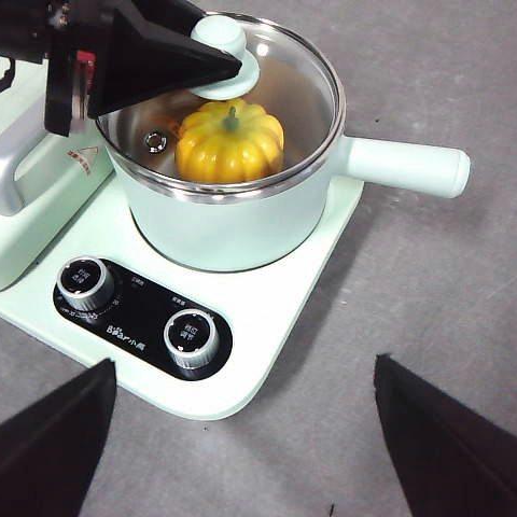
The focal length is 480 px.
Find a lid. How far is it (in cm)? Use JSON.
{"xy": [305, 70], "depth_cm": 32.3}
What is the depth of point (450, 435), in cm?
8.3
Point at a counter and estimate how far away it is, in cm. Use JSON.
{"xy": [493, 303], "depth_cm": 38.2}
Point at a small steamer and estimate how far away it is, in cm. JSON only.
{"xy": [235, 221], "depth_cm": 29.2}
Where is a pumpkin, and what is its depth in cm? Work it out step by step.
Location: (226, 143)
Edges: (177, 141), (284, 141)
Size in pixels = 284 - 177 = 107 px
Actual size ≈ 7.8 cm
Distance from the camera = focal length * actual size / size in pixels = 480 * 7.8 / 107 = 35.0 cm
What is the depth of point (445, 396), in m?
0.10
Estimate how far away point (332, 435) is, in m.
0.34
